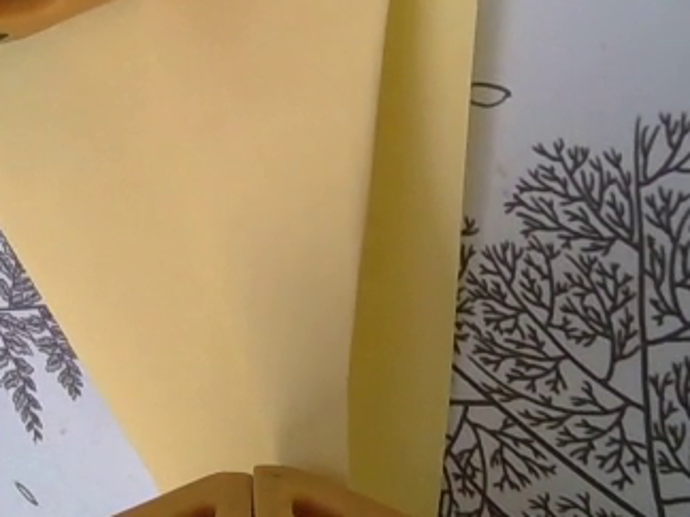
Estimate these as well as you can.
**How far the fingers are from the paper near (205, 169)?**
4.1 centimetres

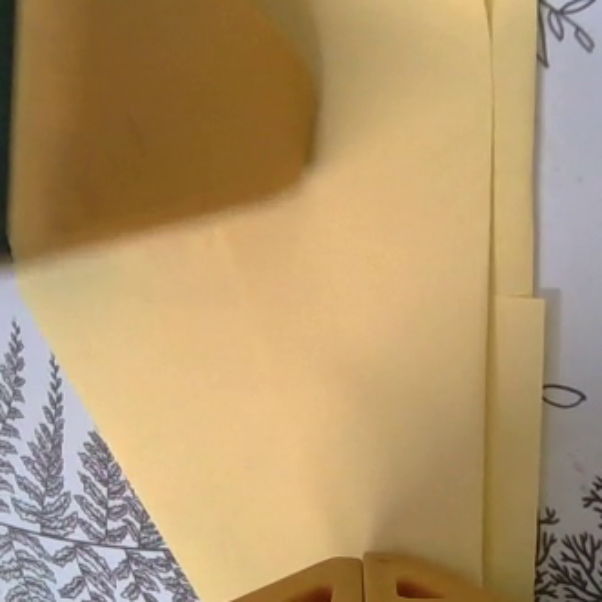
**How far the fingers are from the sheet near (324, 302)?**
3.9 centimetres

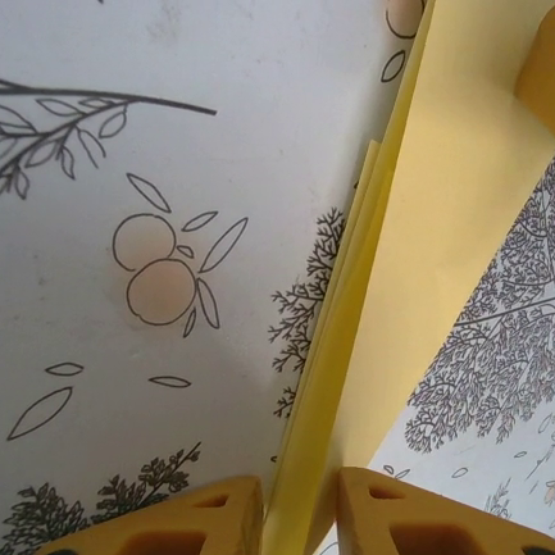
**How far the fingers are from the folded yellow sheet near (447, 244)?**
5.9 centimetres

